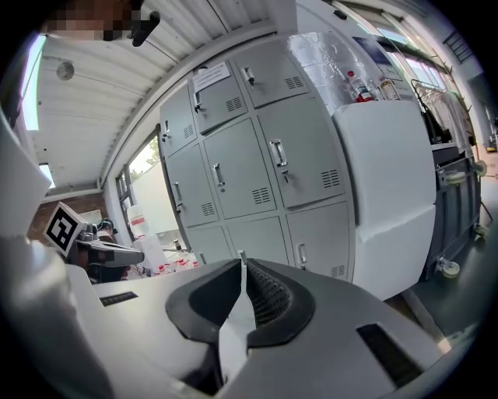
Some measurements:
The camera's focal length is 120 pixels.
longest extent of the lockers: 409 millimetres
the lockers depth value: 492 millimetres
